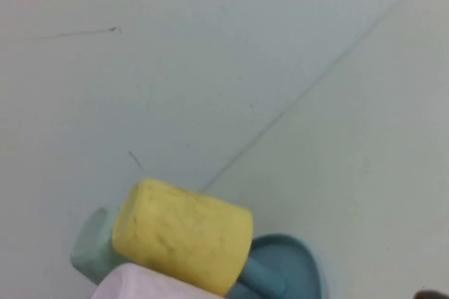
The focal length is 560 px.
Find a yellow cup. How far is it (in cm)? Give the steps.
Location: (191, 236)
Edge pixels: (121, 209), (246, 257)
Span in pixels = √((246 − 121)² + (257 − 209)²) = 134 px
Actual span ≈ 9.5 cm
Distance from the camera = focal length × actual span ÷ span in pixels = 560 × 9.5 ÷ 134 = 39.7 cm
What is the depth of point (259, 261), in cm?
47.6
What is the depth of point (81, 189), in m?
0.671
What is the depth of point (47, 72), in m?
0.572
